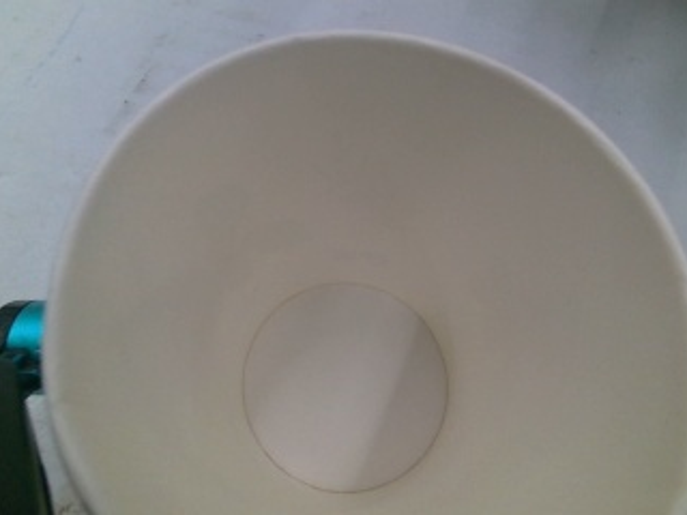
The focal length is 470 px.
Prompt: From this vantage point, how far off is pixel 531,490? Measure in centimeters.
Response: About 7.5 cm

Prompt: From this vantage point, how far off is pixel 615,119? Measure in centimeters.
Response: About 16.6 cm

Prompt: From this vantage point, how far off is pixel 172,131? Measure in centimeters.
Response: About 7.6 cm

